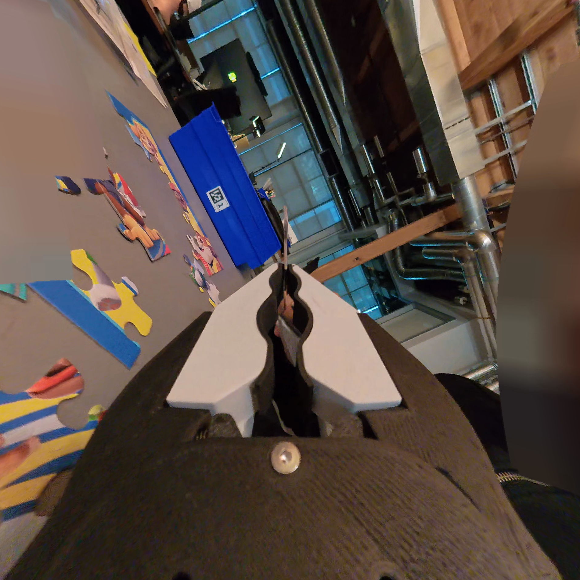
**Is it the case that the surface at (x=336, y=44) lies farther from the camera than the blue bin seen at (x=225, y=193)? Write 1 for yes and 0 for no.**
1

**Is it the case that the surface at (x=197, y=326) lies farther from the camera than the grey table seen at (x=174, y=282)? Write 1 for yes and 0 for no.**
0

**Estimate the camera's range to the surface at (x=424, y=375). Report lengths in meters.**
Approx. 0.072 m

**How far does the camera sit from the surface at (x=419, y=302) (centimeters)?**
Approx. 403.1 cm

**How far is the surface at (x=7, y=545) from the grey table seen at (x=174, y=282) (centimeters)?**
Approx. 17.9 cm

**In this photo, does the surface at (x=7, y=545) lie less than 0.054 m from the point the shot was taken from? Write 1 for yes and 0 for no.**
0

